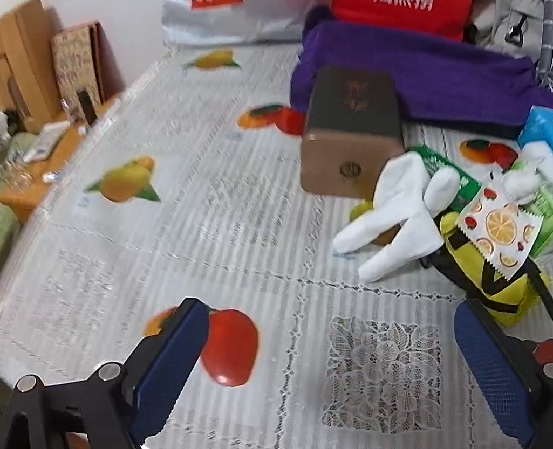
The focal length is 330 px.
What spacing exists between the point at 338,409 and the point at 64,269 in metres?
0.246

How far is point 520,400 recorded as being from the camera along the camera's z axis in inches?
2.18

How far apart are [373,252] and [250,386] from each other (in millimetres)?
134

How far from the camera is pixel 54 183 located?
314mm

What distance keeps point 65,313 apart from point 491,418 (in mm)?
327

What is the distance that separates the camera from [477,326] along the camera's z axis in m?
0.086

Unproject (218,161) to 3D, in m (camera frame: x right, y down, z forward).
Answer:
(-0.058, -0.060, 0.315)

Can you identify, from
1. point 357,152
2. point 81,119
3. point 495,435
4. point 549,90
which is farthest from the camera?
point 81,119

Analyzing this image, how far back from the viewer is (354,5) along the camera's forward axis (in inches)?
17.11

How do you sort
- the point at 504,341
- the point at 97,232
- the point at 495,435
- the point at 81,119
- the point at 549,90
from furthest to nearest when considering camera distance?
the point at 81,119, the point at 549,90, the point at 97,232, the point at 495,435, the point at 504,341

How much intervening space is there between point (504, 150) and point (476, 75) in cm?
17.9

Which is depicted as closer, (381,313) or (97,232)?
(381,313)

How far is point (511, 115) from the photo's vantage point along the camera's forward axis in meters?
0.294

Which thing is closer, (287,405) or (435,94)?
(287,405)

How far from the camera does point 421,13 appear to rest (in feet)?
1.340

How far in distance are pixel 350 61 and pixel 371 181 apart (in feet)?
0.791

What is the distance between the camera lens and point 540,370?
5.9 cm

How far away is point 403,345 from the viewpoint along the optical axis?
0.202m

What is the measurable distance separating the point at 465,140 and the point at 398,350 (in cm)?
25.4

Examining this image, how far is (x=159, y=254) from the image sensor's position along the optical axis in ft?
0.838

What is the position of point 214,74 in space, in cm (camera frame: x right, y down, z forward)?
(-9.1, -20.3, 41.8)

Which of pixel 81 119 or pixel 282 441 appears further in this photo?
pixel 81 119

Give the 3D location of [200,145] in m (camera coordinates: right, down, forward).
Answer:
(-0.080, -0.080, 0.330)
